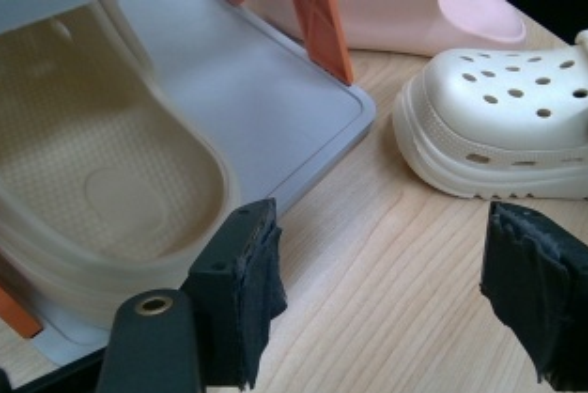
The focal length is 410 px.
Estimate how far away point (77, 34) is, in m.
0.18
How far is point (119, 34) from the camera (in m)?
0.17
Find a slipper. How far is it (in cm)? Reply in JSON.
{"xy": [495, 110], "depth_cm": 24.1}
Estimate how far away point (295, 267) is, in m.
0.22
